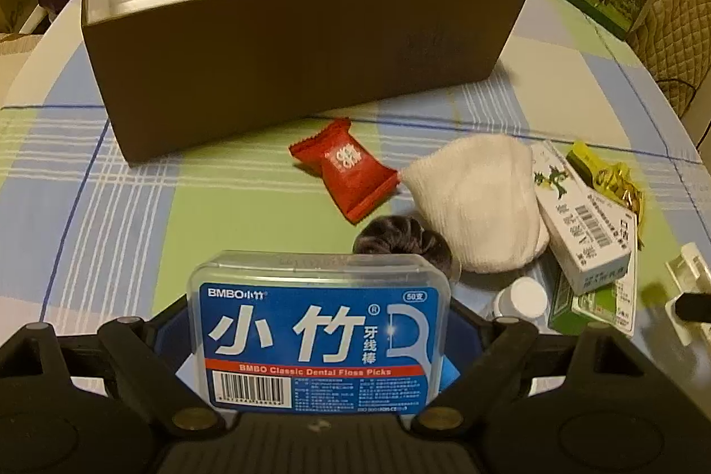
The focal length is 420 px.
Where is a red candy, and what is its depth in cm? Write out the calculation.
Pixel: (344, 171)
Endpoints: (318, 132), (380, 205)
Span in pixels = √((380 − 318)² + (205 − 132)²) = 96 px
Actual span ≈ 6.5 cm
Depth = focal length × actual span ÷ span in pixels = 420 × 6.5 ÷ 96 = 28.4 cm
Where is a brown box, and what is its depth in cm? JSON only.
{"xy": [294, 25], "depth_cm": 24.4}
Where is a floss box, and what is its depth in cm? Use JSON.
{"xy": [319, 335], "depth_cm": 11.8}
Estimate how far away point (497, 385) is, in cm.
6.8
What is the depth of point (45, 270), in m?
0.226
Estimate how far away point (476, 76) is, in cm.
37.3
